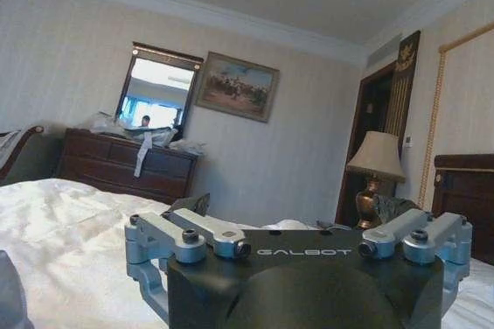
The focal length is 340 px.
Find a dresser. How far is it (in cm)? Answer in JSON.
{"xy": [123, 163], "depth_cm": 304.7}
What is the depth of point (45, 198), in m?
1.230
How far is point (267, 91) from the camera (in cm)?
381.6
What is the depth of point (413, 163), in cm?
248.6
